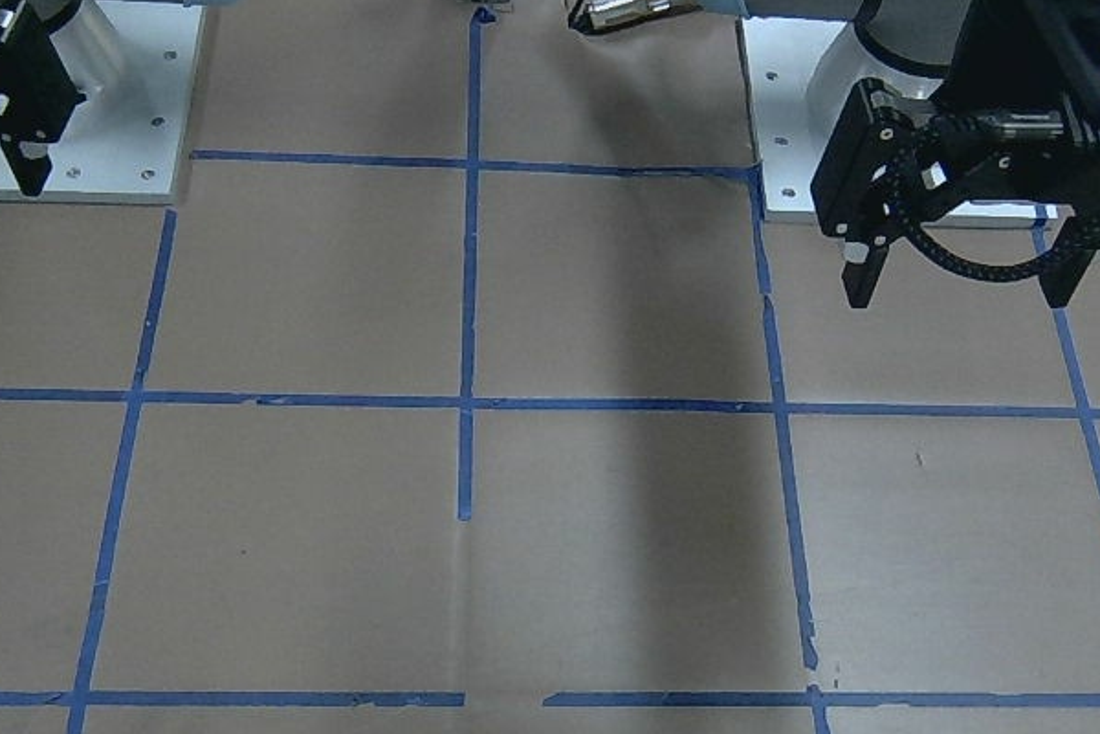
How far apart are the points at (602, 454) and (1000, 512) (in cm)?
29.8
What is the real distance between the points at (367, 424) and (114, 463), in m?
0.186
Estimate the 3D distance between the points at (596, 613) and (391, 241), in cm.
36.8
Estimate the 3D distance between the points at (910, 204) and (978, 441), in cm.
50.3
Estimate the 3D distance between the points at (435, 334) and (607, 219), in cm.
18.7
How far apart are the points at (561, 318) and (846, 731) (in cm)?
39.1
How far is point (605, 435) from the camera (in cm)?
95.8
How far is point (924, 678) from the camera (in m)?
0.877
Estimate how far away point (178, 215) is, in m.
1.048
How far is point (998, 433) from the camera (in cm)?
98.3
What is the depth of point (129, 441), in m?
0.945
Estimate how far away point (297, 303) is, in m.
1.010
